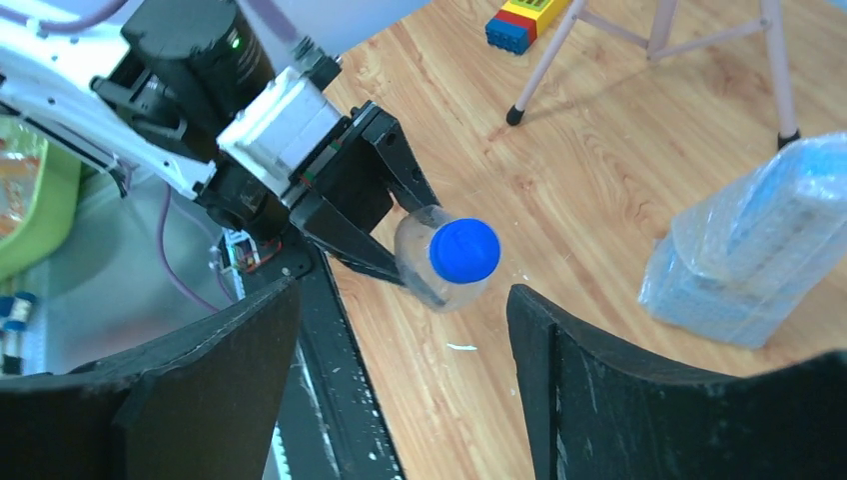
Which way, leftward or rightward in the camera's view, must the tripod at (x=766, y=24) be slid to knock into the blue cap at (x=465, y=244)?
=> Leftward.
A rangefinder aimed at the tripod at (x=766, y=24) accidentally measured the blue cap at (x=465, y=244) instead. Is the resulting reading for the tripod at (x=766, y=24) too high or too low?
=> Too low.
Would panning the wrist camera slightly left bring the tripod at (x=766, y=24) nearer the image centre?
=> No.
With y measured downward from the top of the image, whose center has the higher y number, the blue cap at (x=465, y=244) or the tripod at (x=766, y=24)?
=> The blue cap.
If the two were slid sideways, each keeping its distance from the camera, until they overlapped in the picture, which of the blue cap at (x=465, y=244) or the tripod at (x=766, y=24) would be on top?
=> The blue cap.
